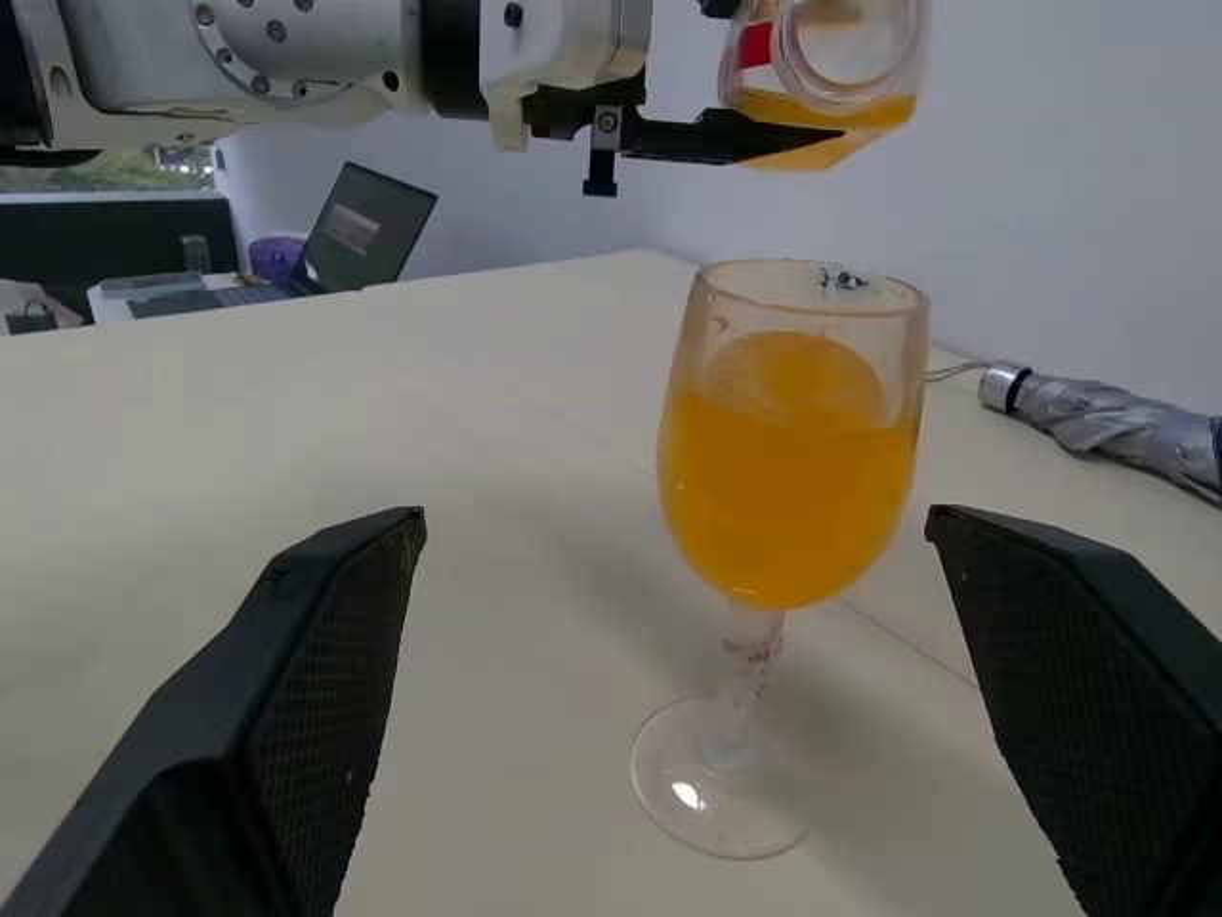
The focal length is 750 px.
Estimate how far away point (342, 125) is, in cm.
26.0
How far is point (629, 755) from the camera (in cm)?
26.8
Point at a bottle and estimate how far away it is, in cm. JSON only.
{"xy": [833, 90], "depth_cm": 20.4}
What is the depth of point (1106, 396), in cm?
50.2
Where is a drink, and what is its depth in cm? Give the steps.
Position in the image: (783, 457)
Opposite edges: (659, 446), (906, 496)
Size in the image = √((906 − 659)² + (496 − 446)²) = 252 px
True size ≈ 6.6 cm
Distance from the camera = focal length × true size ÷ size in the image = 750 × 6.6 ÷ 252 = 19.6 cm
